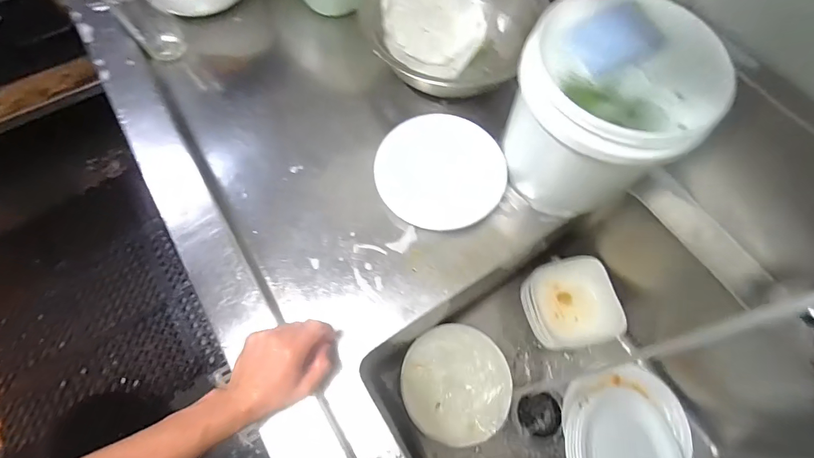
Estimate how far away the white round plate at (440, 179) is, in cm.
59.0
